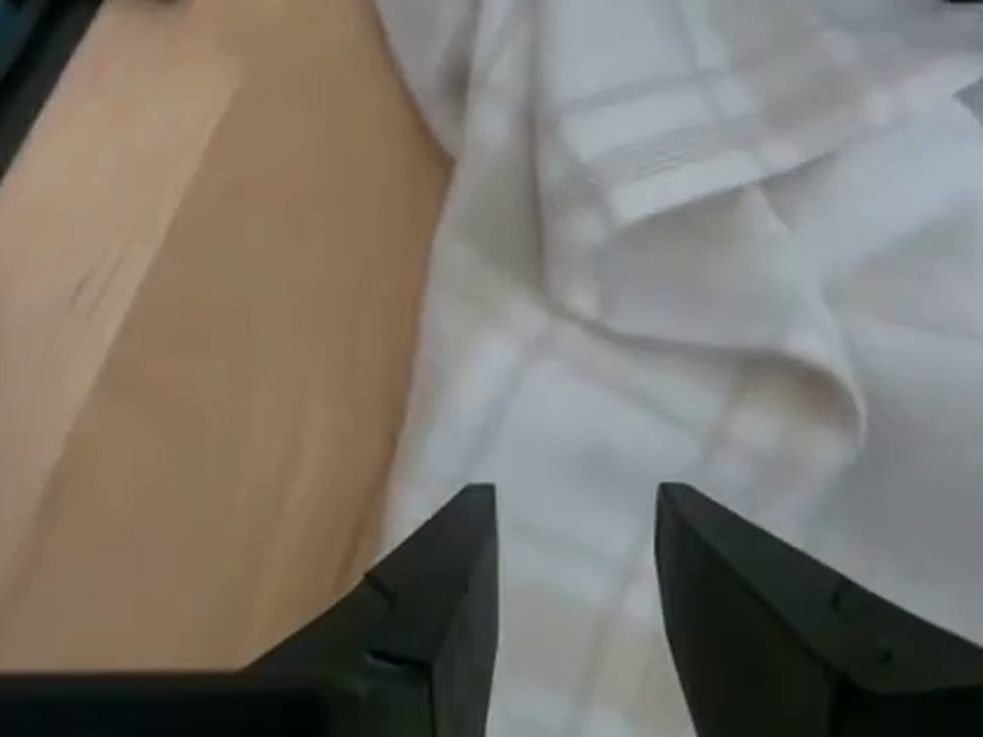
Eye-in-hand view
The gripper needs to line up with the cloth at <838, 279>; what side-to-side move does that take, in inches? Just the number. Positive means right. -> 2.5
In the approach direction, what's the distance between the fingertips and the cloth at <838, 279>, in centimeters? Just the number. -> 7.2
